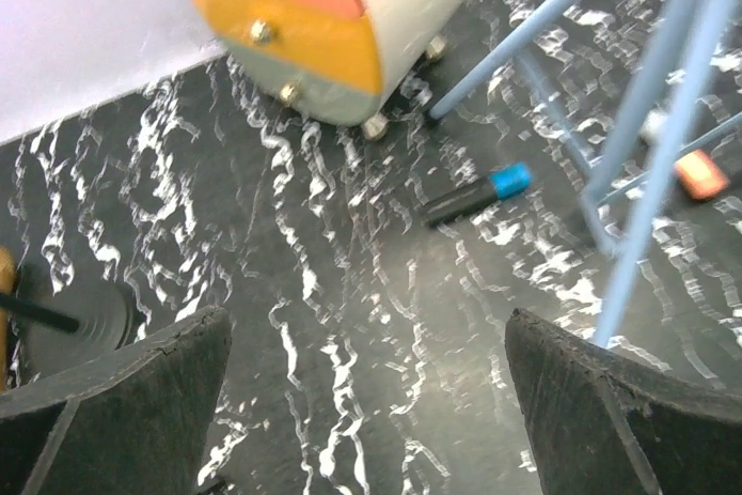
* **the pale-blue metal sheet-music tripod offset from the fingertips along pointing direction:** 5.7 in
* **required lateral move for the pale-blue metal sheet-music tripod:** right
